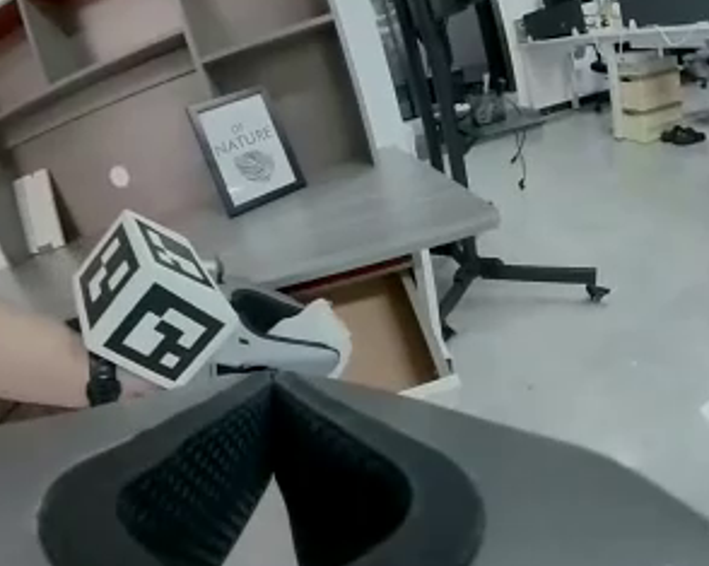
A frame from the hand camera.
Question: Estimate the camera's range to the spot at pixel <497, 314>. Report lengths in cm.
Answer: roughly 132.8 centimetres

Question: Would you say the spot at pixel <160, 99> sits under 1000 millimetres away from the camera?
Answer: yes

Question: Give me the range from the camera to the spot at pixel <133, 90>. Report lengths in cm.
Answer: roughly 60.2 centimetres

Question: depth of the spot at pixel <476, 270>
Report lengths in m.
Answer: roughly 1.377 metres

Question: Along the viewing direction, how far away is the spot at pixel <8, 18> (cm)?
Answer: roughly 41.3 centimetres

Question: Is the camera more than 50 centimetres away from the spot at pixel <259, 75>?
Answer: yes

